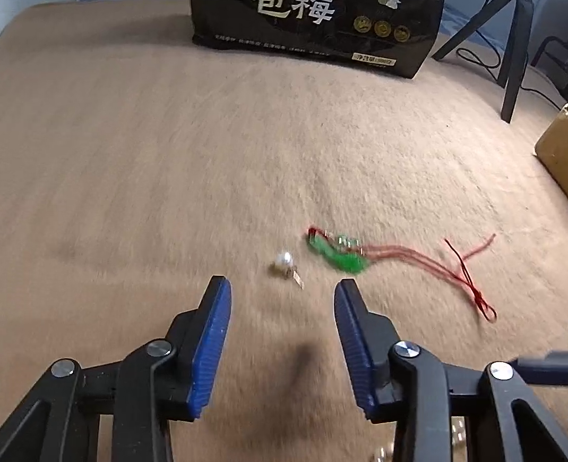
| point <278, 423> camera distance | 11.0 cm. |
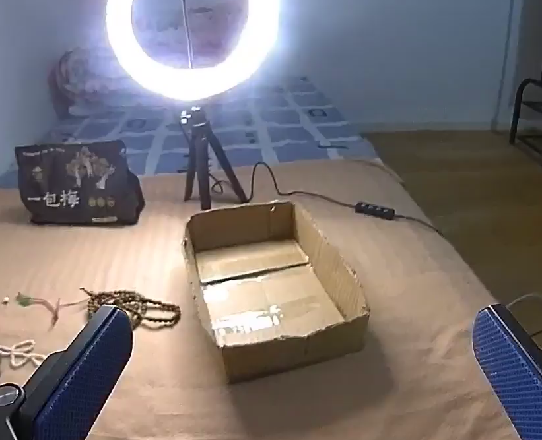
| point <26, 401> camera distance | 7.0 cm. |
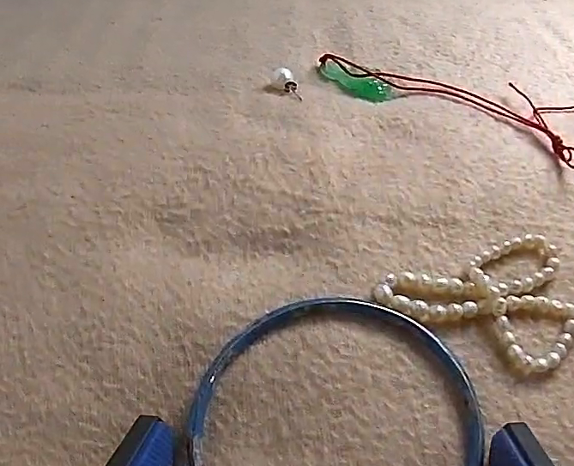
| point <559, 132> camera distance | 19.0 cm. |
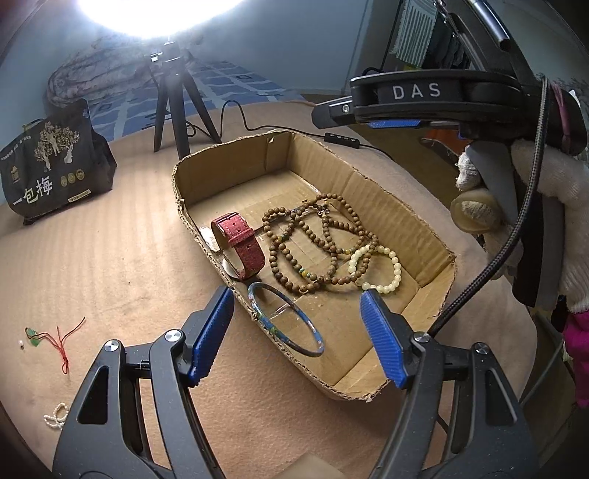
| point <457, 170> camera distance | 125.0 cm. |
